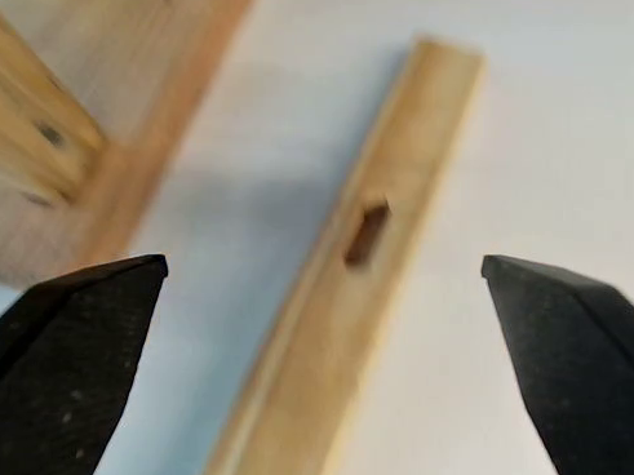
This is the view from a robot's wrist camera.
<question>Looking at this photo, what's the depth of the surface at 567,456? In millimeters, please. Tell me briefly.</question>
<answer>The camera sees the surface at 567,456 at a depth of 63 mm.</answer>
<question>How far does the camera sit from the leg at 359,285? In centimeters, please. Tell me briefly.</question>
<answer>Seen from the camera, the leg at 359,285 lies at a depth of 14.6 cm.</answer>
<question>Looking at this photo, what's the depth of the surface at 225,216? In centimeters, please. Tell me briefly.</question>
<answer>The distance between the lens and the surface at 225,216 is 18.9 cm.</answer>
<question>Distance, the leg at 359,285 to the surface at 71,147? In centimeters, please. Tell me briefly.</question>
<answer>distance from the leg at 359,285 to the surface at 71,147 is roughly 12.9 cm</answer>
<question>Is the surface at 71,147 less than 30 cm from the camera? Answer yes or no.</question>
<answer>yes</answer>
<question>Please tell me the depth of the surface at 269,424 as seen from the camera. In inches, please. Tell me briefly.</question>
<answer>The camera sees the surface at 269,424 at a depth of 5.1 in.</answer>
